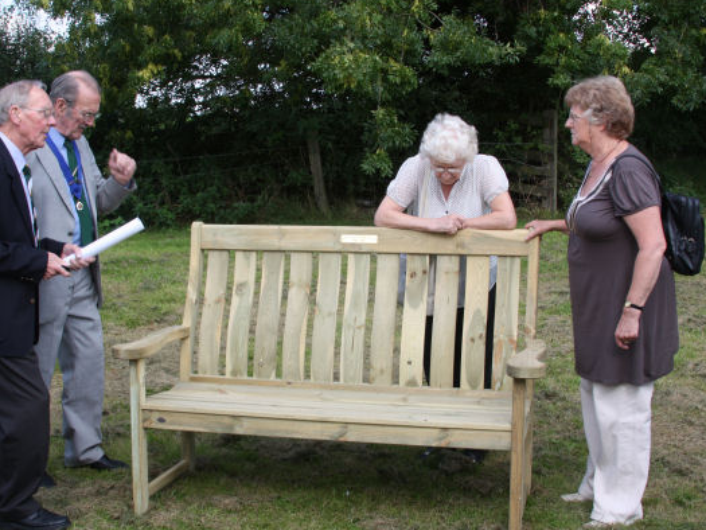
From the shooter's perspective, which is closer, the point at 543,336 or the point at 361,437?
the point at 361,437

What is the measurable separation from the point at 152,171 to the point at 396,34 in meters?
4.90

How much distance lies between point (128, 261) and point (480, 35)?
19.4 feet

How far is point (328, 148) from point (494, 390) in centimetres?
1032

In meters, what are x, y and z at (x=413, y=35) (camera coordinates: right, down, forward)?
(0.78, -2.95, 10.82)

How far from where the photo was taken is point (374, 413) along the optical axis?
3587mm

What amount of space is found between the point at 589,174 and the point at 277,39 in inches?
336

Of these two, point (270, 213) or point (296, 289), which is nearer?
point (296, 289)

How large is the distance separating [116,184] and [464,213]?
1.82 metres

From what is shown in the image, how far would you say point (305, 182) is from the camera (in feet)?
45.2

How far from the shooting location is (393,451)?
4655 mm

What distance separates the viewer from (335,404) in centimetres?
378

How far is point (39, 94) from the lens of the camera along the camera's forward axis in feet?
11.3

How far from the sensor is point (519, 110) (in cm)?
1443

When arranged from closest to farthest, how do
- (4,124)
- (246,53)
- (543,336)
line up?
1. (4,124)
2. (543,336)
3. (246,53)

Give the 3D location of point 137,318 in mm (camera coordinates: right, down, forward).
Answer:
(-1915, 473, 7430)

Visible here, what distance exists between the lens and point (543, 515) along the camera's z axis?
376 cm

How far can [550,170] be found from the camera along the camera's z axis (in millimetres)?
13416

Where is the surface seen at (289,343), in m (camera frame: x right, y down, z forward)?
(-0.32, 0.39, 4.19)

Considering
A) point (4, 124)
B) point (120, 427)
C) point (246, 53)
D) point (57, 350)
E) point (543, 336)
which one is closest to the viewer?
point (4, 124)

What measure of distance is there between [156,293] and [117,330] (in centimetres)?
112

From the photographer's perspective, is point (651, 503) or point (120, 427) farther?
point (120, 427)

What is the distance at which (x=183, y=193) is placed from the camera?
13.3 meters
